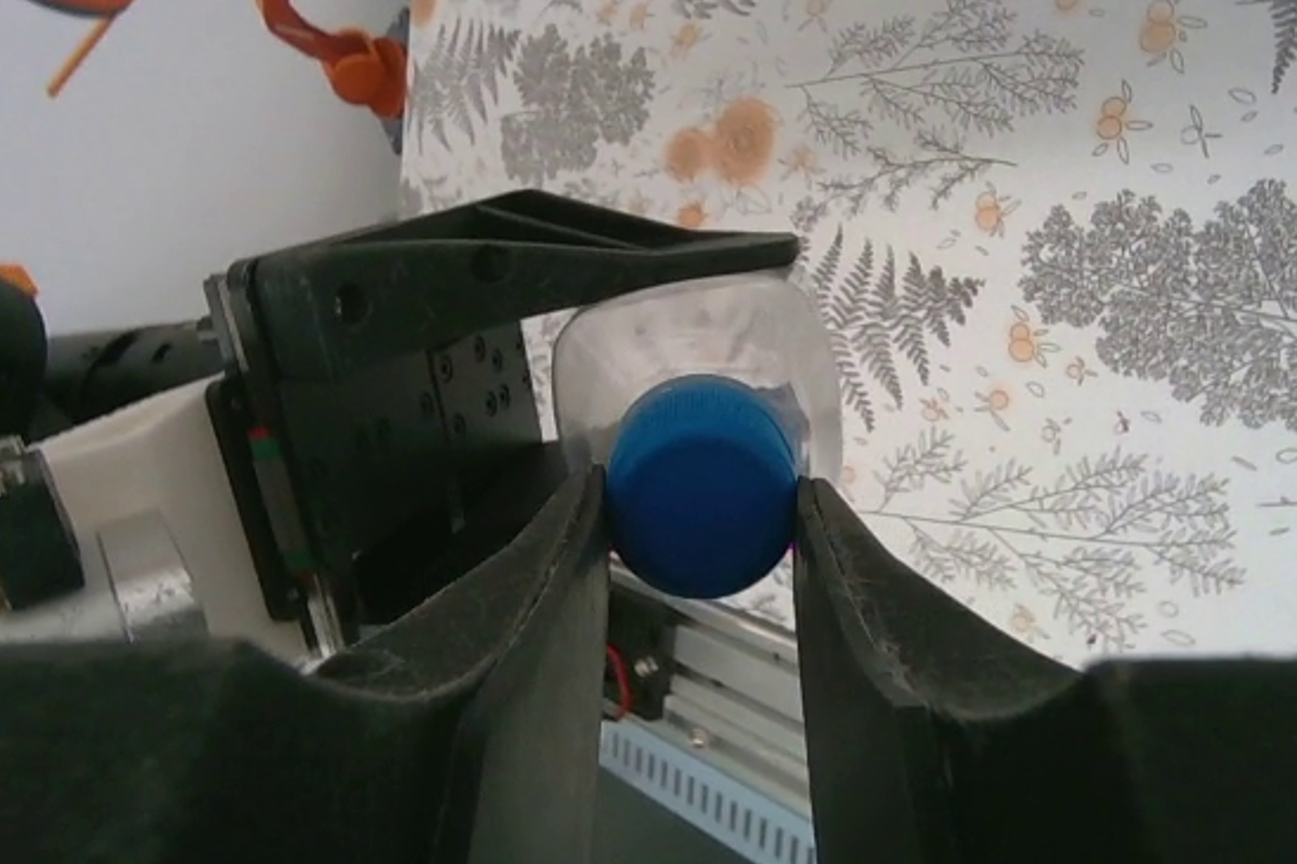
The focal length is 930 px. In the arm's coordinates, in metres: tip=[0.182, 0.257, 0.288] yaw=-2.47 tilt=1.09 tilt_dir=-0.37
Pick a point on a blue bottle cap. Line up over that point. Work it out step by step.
Blue bottle cap: at (701, 488)
Going straight down, the gripper lands at: (706, 494)
Gap right in the picture ≈ 0.010 m
Gap up in the picture ≈ 0.003 m
Picture right, in the arm's axes = (cos(yaw), sin(yaw)) = (cos(-2.47), sin(-2.47)) = (-0.783, -0.622)
Picture up, in the arm's axes = (-sin(yaw), cos(yaw)) = (0.622, -0.783)
Move = gap right · picture right + gap up · picture up = 0.010 · (-0.783, -0.622) + 0.003 · (0.622, -0.783) = (-0.006, -0.009) m
New position = tip + move = (0.182, 0.257) + (-0.006, -0.009) = (0.176, 0.248) m
Length of the move = √((-0.006)² + (-0.009)²) = 0.011 m
Lined up to begin with (within 0.02 m)? 0.011 < 0.02, so yes
